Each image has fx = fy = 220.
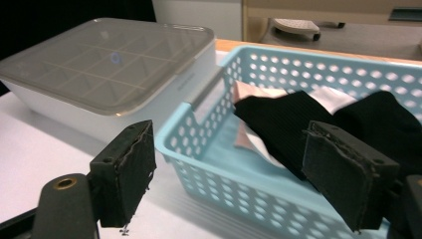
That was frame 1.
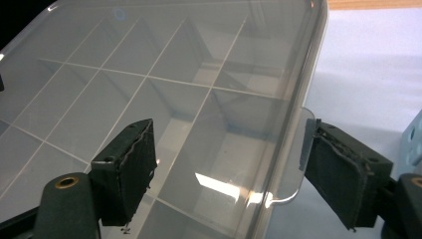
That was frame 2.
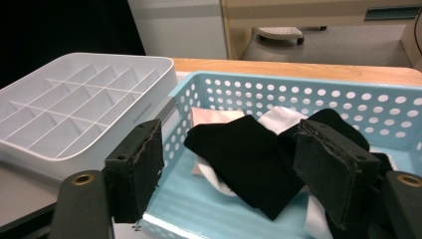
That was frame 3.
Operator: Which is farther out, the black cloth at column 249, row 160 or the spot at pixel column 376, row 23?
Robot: the spot at pixel column 376, row 23
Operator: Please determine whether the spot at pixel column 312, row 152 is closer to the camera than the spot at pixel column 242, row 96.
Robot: yes
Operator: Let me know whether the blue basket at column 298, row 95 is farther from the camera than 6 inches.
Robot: yes
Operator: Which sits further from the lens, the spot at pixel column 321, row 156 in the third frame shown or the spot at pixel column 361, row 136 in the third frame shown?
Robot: the spot at pixel column 361, row 136 in the third frame shown
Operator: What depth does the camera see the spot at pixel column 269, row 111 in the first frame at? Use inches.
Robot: about 9.8 inches
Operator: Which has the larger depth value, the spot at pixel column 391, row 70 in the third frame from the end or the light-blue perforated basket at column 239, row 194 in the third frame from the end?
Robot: the spot at pixel column 391, row 70 in the third frame from the end
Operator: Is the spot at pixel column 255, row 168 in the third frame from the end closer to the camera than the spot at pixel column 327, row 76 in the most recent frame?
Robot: yes
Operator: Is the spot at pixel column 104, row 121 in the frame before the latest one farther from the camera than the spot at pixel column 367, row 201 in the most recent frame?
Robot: yes
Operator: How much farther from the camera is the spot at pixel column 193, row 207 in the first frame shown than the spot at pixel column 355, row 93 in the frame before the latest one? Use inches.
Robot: 2.1 inches
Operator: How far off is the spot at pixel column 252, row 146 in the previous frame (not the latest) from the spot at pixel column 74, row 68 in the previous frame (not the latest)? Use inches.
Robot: about 7.8 inches
